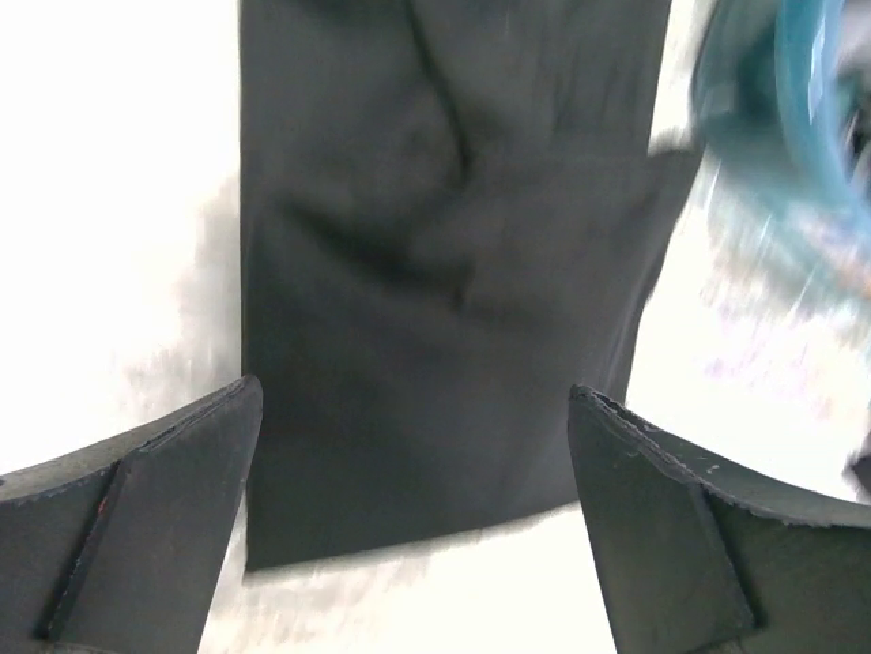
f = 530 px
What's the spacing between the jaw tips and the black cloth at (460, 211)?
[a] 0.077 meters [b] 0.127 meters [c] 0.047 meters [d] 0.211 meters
b

